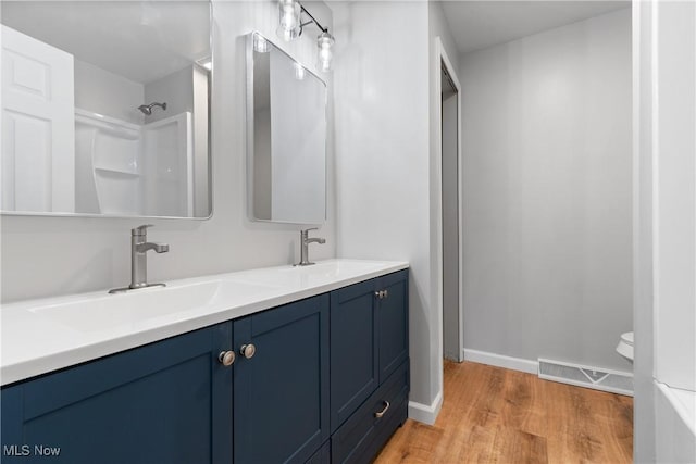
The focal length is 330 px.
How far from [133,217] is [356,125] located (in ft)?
4.53

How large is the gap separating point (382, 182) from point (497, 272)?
4.24 feet

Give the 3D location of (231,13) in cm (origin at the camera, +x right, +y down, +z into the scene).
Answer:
(-50, -94, 143)

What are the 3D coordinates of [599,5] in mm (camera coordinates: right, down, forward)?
(1621, -1457, 2145)

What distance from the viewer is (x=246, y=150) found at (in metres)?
1.50

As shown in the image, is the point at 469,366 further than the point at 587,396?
Yes

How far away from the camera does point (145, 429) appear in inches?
24.3

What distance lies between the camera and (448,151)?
2.68 metres

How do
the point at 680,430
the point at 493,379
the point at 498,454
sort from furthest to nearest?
the point at 493,379 > the point at 498,454 > the point at 680,430

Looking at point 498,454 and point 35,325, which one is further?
point 498,454

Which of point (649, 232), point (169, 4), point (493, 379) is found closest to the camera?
point (649, 232)

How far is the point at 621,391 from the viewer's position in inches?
82.4

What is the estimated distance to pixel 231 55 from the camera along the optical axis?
1433mm

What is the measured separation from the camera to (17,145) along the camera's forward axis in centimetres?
83

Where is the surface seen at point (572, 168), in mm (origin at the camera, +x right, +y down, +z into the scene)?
(1563, -439, 2318)

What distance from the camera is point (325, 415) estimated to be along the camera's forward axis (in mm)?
1127

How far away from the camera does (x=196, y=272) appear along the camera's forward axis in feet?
4.14

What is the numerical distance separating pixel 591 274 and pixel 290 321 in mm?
2247

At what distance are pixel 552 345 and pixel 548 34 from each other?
2231 millimetres

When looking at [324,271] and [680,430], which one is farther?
[324,271]

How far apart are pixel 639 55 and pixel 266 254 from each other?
4.80 feet

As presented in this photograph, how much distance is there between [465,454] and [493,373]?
3.44 ft

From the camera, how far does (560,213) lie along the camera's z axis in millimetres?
2357
